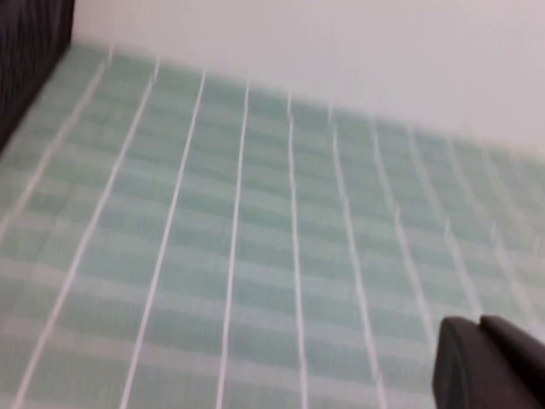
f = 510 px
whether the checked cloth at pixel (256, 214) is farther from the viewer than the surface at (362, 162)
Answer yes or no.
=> No
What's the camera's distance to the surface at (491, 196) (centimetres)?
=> About 52.3 centimetres
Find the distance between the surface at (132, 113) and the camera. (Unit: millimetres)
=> About 445 millimetres
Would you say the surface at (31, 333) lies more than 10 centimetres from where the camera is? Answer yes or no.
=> Yes
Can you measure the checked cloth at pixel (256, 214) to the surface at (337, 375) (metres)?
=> About 0.138 metres
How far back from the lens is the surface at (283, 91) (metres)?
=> About 0.553 metres
